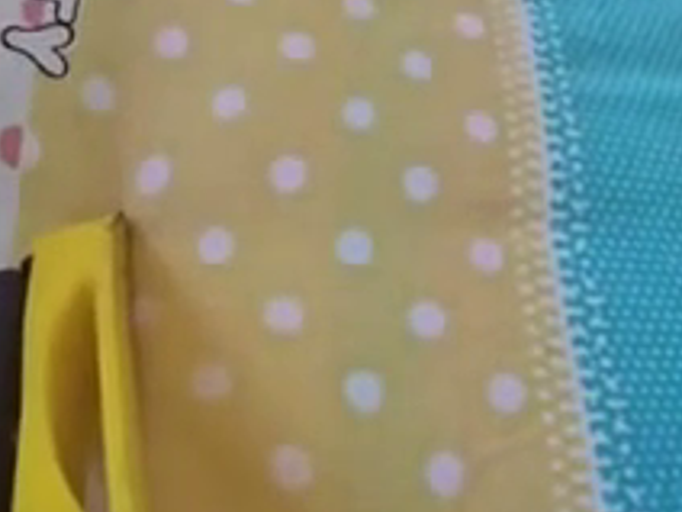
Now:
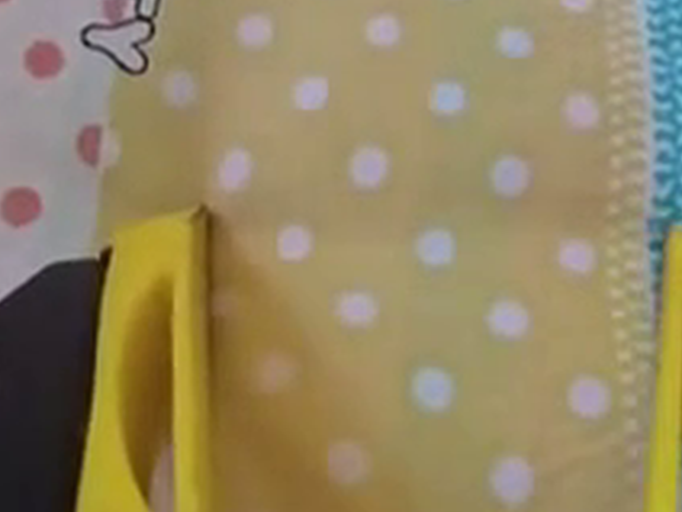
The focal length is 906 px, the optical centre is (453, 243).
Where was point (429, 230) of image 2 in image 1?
[348, 234]
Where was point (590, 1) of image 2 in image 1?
[482, 28]
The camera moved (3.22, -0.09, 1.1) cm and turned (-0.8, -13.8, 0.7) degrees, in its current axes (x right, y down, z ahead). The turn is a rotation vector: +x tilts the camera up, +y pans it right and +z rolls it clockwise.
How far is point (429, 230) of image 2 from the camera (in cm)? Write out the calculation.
In image 1: (348, 234)
Lens distortion: small
Without the rotation = (348, 234) rotated by (0.8, 13.8, -0.7) degrees = (567, 221)
Disparity in x = 567 - 429 = 138 px
Pixels from centre = 567 - 453 = 114 px
Depth = (focal length * move right - pixels from centre * move ahead) / disparity = (906 * 3.22 - 114 * 1.1) / 138 = (2917.32 - 125.4) / 138 = 2791.92 / 138 = 20.2 cm
